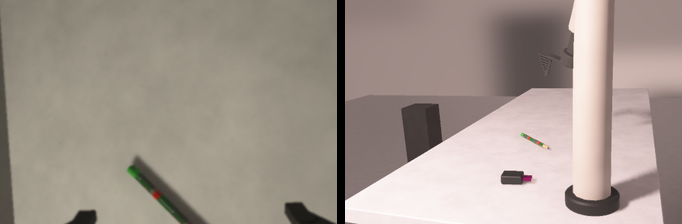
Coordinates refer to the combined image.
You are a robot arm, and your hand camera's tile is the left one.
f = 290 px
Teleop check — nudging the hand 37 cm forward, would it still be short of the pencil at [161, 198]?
no
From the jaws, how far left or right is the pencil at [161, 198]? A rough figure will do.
1 in left
